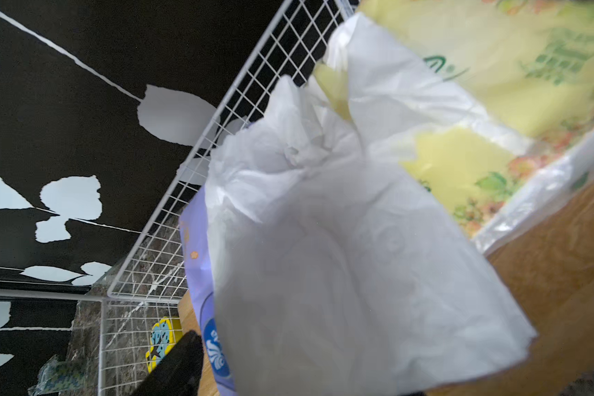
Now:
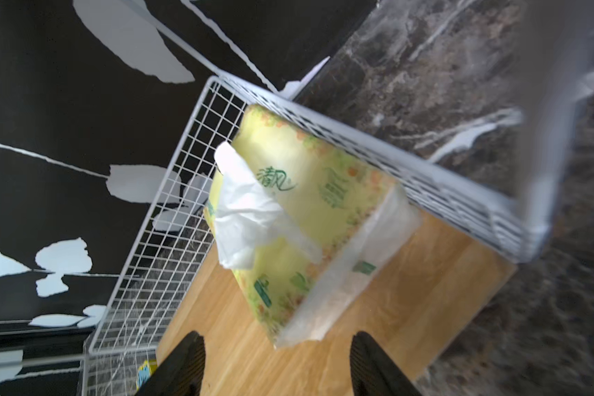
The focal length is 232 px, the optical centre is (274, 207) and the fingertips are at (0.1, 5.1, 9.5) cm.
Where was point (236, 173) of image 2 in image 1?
[375, 50]
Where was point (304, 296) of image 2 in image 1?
[504, 202]
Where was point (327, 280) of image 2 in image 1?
[558, 174]
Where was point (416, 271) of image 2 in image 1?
out of view
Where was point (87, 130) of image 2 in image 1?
[131, 27]
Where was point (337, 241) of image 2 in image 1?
[578, 122]
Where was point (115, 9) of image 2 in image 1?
out of view
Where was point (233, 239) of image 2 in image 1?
[384, 120]
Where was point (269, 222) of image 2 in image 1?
[436, 108]
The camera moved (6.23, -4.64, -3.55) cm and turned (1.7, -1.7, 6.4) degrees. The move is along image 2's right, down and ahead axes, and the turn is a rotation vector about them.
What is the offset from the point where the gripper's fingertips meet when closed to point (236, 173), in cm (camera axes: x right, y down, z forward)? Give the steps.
Match in image 1: (375, 50)
Lens distortion: small
Without the rotation = (375, 50) rotated by (-1.7, 1.7, -6.4) degrees = (363, 48)
Shift in x = 363 - 236 = 127 px
Pixels from centre = 363 - 274 = 89 px
Depth = (focal length × move right - pixels from centre × move ahead) / shift = (232 × 6.23 - 89 × (-3.55)) / 127 = (1445.36 - (-315.95)) / 127 = 1761.31 / 127 = 13.9 cm
Right of the camera ≈ -2.2 cm
Down from the camera ≈ -1.9 cm
From the fingertips = (right, down, depth) - fingertips = (-2.2, -1.9, 13.9) - (0.1, 5.1, 9.5) = (-2.3, -7.0, 4.4) cm
Would closing now pinch that exact spot? no
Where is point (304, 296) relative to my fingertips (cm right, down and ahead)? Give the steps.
Match in image 1: (504, 202)
Lens distortion: small
Without the rotation = (504, 202) rotated by (-1.7, 1.7, -6.4) degrees = (516, 182)
Shift in x = 516 - 304 = 212 px
Pixels from centre = 516 - 274 = 242 px
Depth = (focal length × move right - pixels from centre × move ahead) / shift = (232 × 6.23 - 242 × (-3.55)) / 212 = (1445.36 - (-859.1)) / 212 = 2304.46 / 212 = 10.9 cm
Right of the camera ≈ 1.4 cm
Down from the camera ≈ 3.9 cm
From the fingertips = (right, down, depth) - fingertips = (1.4, 3.9, 10.9) - (0.1, 5.1, 9.5) = (1.3, -1.2, 1.4) cm
Would closing now pinch that exact spot? no
